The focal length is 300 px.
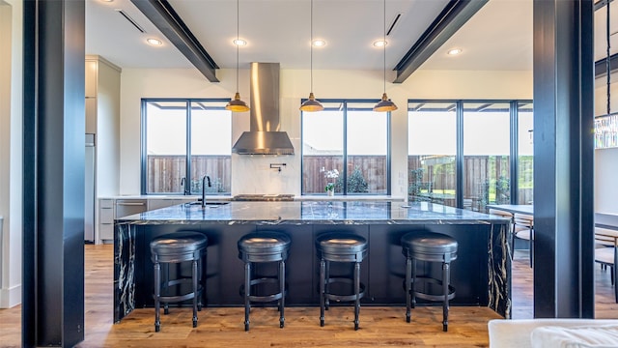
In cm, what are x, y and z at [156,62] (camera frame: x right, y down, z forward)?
(-258, -189, 506)

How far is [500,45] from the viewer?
4.33 metres

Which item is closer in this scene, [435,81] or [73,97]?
[73,97]

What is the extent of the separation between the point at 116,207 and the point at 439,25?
5.37 meters

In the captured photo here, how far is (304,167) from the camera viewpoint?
5.54 meters

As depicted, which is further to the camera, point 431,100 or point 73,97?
point 431,100

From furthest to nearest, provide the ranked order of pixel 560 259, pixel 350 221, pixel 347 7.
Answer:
pixel 347 7
pixel 350 221
pixel 560 259

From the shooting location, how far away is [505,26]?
12.2 feet

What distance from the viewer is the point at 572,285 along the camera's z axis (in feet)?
5.91

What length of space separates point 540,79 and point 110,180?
589 centimetres

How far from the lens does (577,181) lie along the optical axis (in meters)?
1.80

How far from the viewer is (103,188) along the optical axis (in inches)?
195

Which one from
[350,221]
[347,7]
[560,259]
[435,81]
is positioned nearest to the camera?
[560,259]

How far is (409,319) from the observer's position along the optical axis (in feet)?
8.07

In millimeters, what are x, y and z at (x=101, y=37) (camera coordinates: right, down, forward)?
(-2835, -1870, 4086)

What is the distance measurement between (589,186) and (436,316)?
1.50 meters

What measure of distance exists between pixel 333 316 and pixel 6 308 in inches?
113

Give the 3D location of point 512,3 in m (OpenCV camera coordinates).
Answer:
(2.18, -1.83, 3.21)

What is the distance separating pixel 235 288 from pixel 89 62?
4459 mm

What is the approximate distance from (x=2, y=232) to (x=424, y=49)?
197 inches

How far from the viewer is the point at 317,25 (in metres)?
3.79

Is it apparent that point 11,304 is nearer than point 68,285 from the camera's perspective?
No

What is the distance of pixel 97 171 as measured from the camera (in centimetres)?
483
